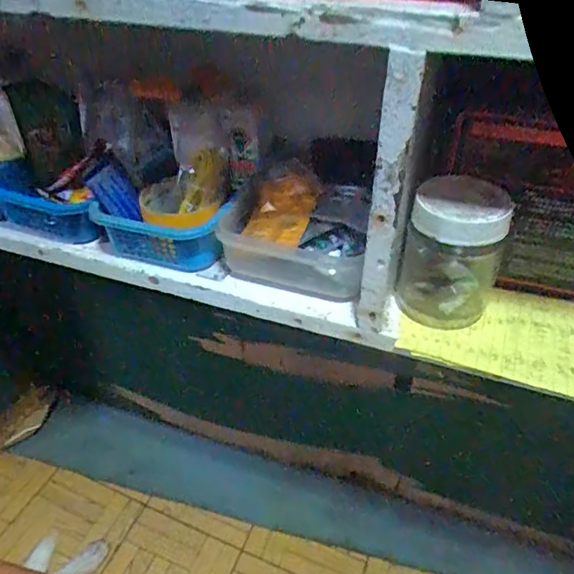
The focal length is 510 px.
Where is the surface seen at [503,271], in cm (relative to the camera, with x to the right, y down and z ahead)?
(18.0, -1.3, 42.4)

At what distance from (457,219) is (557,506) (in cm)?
77.6

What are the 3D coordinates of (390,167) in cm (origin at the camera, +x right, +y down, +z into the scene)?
(6.5, -7.6, 32.3)

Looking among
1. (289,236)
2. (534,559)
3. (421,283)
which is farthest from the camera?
(534,559)

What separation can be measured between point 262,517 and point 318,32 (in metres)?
0.993

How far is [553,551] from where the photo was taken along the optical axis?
0.888 metres

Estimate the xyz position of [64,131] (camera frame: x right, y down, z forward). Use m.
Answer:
(-0.267, -0.187, 0.611)

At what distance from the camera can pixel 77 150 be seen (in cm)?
66.7

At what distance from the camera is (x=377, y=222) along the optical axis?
1.158 feet

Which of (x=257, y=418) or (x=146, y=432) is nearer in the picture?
(x=257, y=418)

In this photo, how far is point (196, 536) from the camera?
0.954 m

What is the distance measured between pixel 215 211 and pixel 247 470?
0.739 m

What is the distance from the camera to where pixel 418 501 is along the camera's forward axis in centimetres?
96.8

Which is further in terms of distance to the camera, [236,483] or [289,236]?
[236,483]

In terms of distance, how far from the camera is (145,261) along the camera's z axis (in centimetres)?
49.0

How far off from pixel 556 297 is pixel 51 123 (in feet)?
1.796

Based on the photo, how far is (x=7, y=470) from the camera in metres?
1.053

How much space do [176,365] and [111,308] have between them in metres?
0.192

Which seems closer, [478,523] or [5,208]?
[5,208]

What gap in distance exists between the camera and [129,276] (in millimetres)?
499

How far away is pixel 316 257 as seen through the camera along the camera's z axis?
1.423 ft

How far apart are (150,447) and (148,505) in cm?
12.9

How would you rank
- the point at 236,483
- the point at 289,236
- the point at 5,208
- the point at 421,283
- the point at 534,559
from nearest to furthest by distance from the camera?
the point at 421,283 → the point at 289,236 → the point at 5,208 → the point at 534,559 → the point at 236,483
